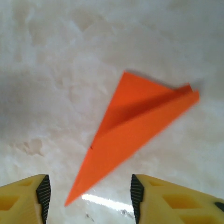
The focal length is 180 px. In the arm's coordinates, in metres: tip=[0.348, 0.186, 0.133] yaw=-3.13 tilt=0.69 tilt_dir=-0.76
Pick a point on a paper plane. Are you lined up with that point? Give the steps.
Paper plane: pixel (138, 123)
Where the gripper would land if lowered vertically: (147, 146)
Error right in the picture ≈ -0.010 m
Error up in the picture ≈ 0.025 m
Picture right, in the arm's axes = (cos(yaw), sin(yaw)) = (cos(-3.13), sin(-3.13)) = (-1.000, -0.012)
Picture up, in the arm's axes = (-sin(yaw), cos(yaw)) = (0.012, -1.000)
Move = error right × picture right + error up × picture up = -0.010 × (-1.000, -0.012) + 0.025 × (0.012, -1.000) = (0.010, -0.025) m
New position = tip + move = (0.348, 0.186) + (0.010, -0.025) = (0.358, 0.161) m
Length of the move = √(0.010² + (-0.025)²) = 0.027 m
Lined up (within 0.02 m)? 0.027 ≥ 0.02, so no
